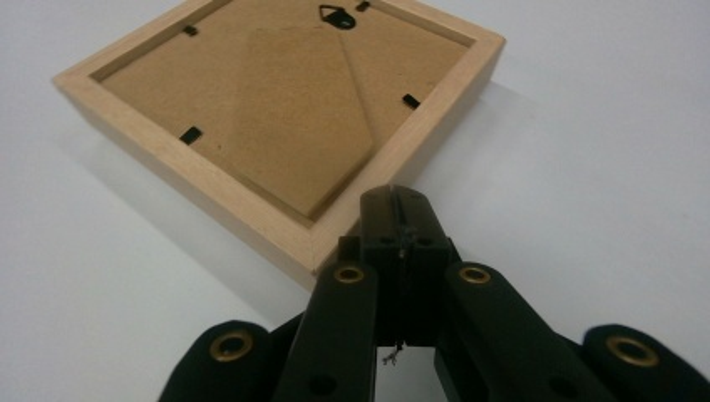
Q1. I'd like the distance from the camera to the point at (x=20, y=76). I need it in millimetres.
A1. approximately 231 millimetres

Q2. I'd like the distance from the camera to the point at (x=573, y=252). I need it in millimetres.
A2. approximately 171 millimetres

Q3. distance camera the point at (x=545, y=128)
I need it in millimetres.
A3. approximately 212 millimetres

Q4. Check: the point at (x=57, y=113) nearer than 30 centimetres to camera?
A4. yes

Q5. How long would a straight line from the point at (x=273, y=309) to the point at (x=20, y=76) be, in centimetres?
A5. approximately 23.0 centimetres

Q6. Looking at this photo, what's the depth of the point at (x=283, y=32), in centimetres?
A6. approximately 20.6 centimetres

